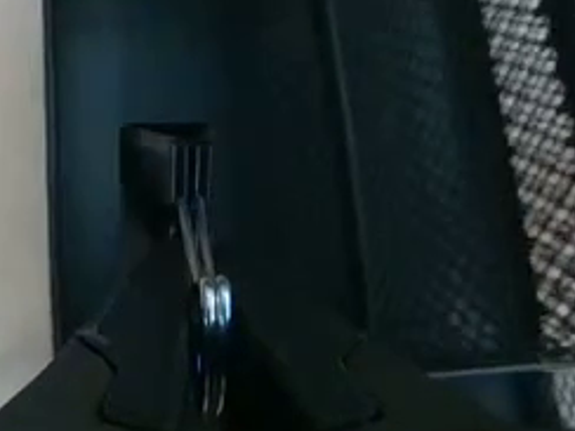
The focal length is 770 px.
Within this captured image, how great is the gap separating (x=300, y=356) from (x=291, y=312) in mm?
10

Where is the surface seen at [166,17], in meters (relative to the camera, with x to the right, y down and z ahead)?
(-0.028, -0.046, 0.173)

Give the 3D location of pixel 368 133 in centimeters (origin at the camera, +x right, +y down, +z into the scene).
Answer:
(1.8, -1.9, 18.3)

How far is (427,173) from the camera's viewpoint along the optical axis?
18.5cm

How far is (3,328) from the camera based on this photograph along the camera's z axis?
153 millimetres

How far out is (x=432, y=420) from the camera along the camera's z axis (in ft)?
0.218

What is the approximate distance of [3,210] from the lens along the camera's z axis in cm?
15.7

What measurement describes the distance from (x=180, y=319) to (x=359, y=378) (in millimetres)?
20

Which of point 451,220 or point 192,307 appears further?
point 451,220

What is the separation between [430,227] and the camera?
0.600 feet

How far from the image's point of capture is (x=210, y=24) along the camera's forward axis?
0.176 meters

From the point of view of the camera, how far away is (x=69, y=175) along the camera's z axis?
0.159 meters

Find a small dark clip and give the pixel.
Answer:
(170, 173)

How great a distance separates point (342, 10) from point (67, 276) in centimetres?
9.2

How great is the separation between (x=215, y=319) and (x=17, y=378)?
0.078m

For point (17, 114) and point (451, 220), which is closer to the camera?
point (17, 114)

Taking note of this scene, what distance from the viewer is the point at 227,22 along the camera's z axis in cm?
17.8

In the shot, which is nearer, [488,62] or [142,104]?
[142,104]
